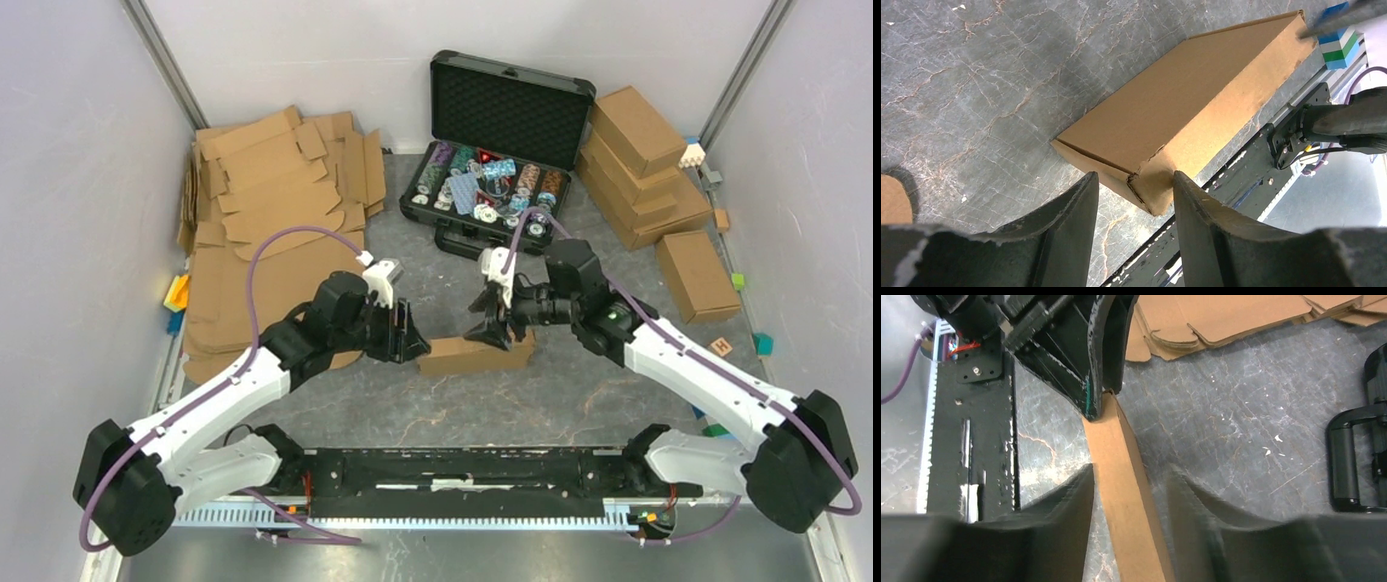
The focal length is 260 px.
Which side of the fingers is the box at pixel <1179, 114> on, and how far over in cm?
The lateral move that lines the hand up with the box at pixel <1179, 114> is 2.9 centimeters to the right.
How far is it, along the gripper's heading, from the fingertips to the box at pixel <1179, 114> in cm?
The along-axis distance from the fingertips to the box at pixel <1179, 114> works out to 4.0 centimeters.
